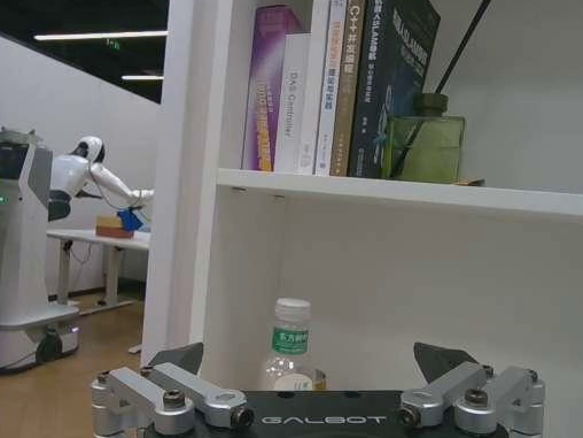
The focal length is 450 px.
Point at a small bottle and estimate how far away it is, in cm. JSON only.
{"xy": [286, 373], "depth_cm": 49.1}
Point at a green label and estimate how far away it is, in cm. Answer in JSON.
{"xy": [288, 342], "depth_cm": 49.4}
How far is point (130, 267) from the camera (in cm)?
458.6
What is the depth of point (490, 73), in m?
0.616
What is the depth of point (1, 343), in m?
2.389
